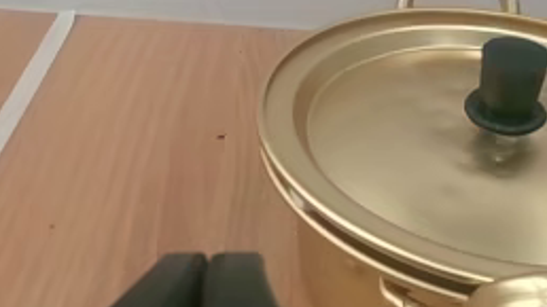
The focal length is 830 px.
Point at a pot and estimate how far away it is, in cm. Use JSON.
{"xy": [516, 250], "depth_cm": 23.9}
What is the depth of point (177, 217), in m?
0.347
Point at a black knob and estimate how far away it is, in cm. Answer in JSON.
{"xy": [507, 83], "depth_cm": 27.3}
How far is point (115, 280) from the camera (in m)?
0.314
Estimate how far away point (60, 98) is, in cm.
42.0
